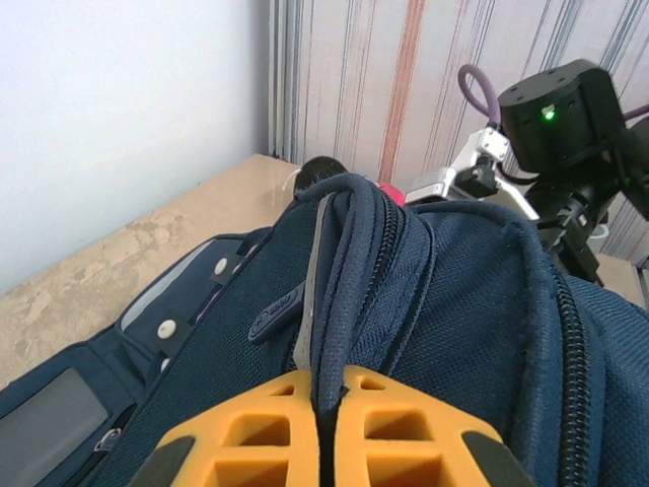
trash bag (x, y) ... trash bag not found
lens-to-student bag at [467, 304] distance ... 11.0 centimeters
